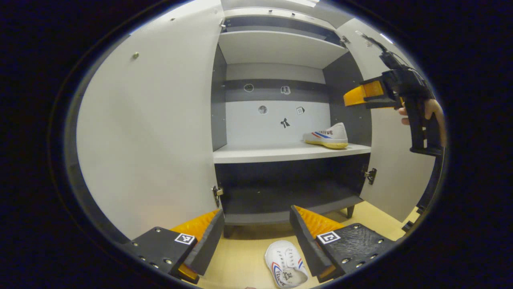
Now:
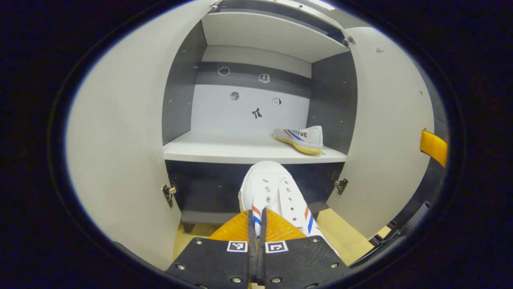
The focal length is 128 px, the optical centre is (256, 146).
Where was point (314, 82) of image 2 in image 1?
[328, 86]
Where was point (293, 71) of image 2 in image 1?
[305, 81]
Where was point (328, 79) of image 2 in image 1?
[342, 83]
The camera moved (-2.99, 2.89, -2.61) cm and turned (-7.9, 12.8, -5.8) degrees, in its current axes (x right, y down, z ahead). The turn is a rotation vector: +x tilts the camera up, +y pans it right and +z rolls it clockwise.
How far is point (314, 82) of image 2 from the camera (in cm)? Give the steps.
Match in image 1: (328, 86)
Lens distortion: too large to triangulate
Estimated depth ≈ 60.5 cm
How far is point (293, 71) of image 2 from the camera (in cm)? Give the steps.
Match in image 1: (305, 81)
Lens distortion: too large to triangulate
Estimated depth ≈ 58.9 cm
